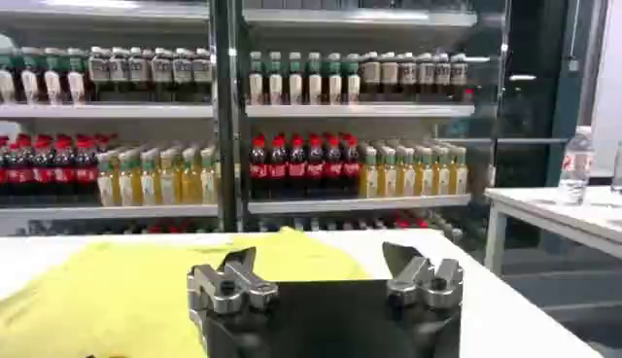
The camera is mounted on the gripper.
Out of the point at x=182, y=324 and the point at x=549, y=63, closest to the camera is the point at x=182, y=324.
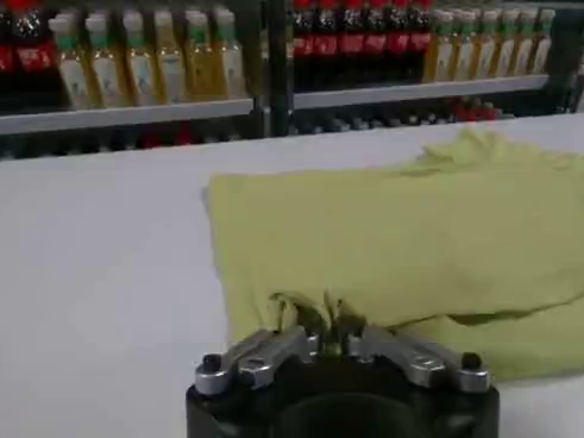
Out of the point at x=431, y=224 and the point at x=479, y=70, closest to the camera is the point at x=431, y=224.
